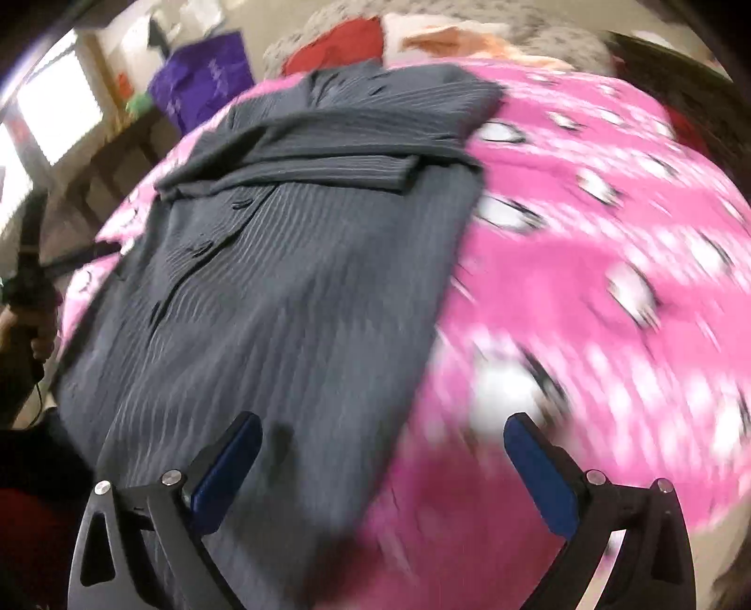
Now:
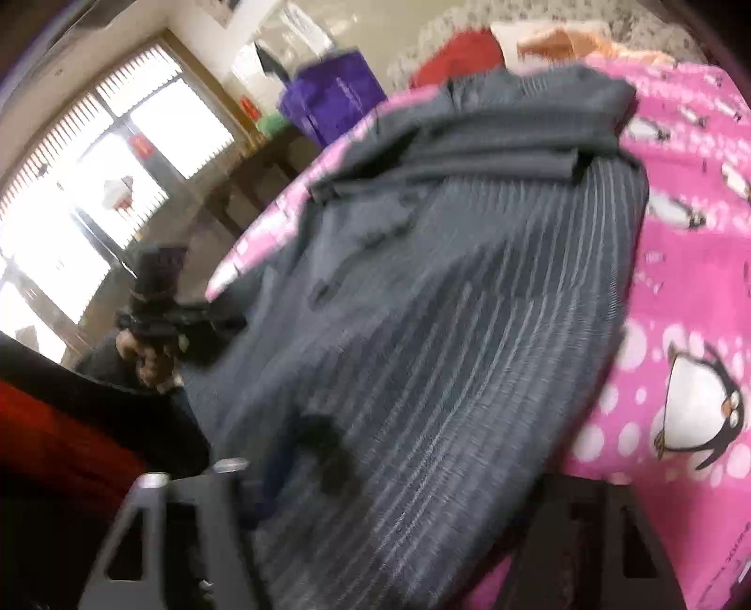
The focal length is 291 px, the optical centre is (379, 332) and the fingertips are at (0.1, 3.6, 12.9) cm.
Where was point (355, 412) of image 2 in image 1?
[193, 444]
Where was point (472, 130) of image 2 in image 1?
[317, 130]
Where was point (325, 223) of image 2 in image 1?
[169, 225]
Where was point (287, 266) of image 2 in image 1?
[134, 270]
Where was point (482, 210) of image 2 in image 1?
[306, 224]
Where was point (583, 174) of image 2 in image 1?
[415, 182]
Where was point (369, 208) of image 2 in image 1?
[206, 213]
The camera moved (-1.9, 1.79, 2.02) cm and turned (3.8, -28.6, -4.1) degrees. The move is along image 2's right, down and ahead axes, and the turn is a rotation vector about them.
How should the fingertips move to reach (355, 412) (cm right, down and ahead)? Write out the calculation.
Match in image 1: (193, 444)
Lens distortion: too large to triangulate
Depth by eye ≈ 12.7 cm
Right of the camera = (x - centre x) · depth / focal length = (355 - 379) · 12.7 / 291 = -1.0 cm
Down from the camera = (y - centre y) · depth / focal length = (412 - 332) · 12.7 / 291 = 3.5 cm
Offset = (right, down, depth) - fingertips = (-1.0, 3.5, 12.7) - (0.1, 3.6, 12.9) = (-1.1, -0.1, -0.2) cm
Between the fingers? yes
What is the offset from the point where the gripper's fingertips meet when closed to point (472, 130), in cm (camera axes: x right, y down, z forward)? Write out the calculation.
Match in image 1: (317, 130)
Lens distortion: too large to triangulate
Depth by eye ≈ 22.4 cm
Right of the camera ≈ 9.1 cm
Down from the camera ≈ -19.9 cm
Offset = (right, down, depth) - fingertips = (9.1, -19.9, 22.4) - (0.1, 3.6, 12.9) = (9.0, -23.5, 9.5) cm
Between the fingers? no
